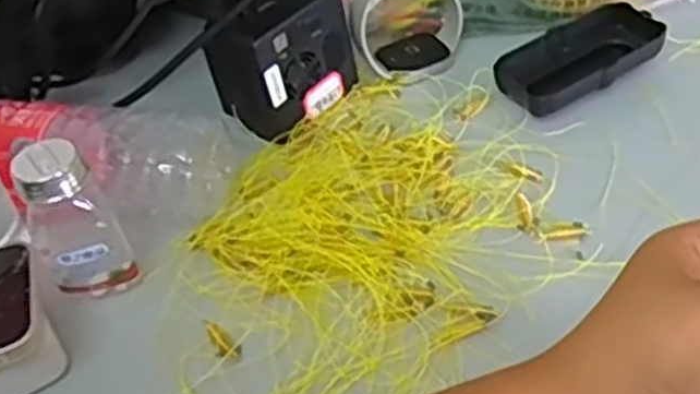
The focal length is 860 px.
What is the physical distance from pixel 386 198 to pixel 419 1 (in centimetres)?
17.8

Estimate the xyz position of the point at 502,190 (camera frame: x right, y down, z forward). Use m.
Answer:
(0.084, -0.004, 0.470)

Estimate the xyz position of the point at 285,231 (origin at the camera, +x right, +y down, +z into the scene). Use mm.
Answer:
(-33, 18, 466)

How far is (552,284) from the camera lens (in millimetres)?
423

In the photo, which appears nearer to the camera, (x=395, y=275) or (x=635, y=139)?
(x=395, y=275)

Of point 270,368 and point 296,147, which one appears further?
point 296,147

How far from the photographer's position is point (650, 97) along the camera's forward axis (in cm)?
50.7

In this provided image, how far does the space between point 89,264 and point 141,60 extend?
21.3 centimetres

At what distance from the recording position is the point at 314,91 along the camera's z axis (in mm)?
535

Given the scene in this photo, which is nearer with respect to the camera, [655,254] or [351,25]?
[655,254]

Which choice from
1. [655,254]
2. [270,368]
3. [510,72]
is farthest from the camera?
[510,72]

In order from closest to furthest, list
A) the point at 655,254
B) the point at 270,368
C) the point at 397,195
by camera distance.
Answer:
the point at 655,254, the point at 270,368, the point at 397,195

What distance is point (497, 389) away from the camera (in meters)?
0.31

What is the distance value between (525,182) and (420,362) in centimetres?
12.8

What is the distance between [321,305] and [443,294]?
0.06 m

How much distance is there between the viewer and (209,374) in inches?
16.39

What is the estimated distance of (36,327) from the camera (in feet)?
1.34

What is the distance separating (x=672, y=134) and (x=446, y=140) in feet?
0.44

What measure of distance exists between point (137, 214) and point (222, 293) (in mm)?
87

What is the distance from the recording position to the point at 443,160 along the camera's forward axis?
49.4cm

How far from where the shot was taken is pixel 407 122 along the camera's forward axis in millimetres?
528

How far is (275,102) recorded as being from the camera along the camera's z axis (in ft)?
1.68

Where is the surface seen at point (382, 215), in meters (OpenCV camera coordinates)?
(0.018, 0.010, 0.469)
